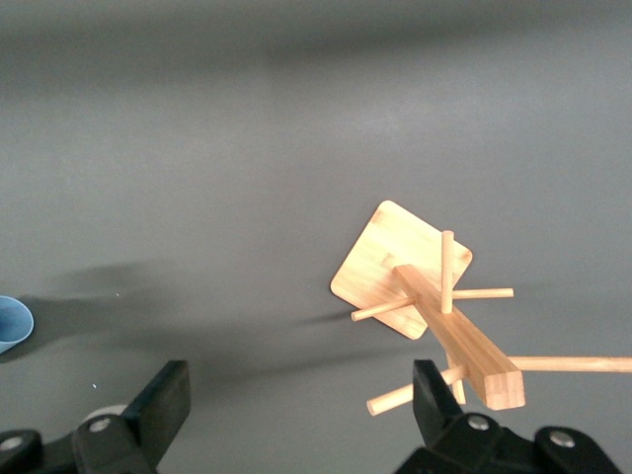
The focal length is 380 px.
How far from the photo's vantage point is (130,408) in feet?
0.377

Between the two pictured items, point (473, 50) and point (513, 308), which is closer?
point (473, 50)

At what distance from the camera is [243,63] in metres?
0.542

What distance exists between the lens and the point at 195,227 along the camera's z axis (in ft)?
1.873

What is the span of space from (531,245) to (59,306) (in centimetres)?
72.8

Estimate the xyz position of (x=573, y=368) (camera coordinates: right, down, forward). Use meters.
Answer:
(0.167, 0.086, 0.248)

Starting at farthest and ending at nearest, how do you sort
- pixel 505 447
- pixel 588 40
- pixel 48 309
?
pixel 48 309 → pixel 588 40 → pixel 505 447

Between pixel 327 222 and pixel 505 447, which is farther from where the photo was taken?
pixel 327 222

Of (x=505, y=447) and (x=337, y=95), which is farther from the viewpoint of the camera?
(x=337, y=95)

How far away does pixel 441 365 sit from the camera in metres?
0.593

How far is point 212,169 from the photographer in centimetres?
56.0

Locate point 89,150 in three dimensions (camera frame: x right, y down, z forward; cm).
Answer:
(-33.9, -13.0, 55.9)

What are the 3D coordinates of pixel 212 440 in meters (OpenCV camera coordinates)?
(-0.171, 0.327, 0.612)

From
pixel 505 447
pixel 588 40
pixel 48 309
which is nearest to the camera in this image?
pixel 505 447

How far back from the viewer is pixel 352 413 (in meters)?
0.603

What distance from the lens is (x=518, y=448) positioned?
101 mm

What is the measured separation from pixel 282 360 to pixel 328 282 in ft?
0.469

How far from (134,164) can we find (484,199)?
518 millimetres

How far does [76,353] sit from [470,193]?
654mm

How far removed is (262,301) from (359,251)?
16.7 centimetres

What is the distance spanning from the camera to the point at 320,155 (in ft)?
1.823

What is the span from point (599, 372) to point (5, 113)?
98.1 centimetres

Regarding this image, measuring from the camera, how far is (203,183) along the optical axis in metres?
0.563
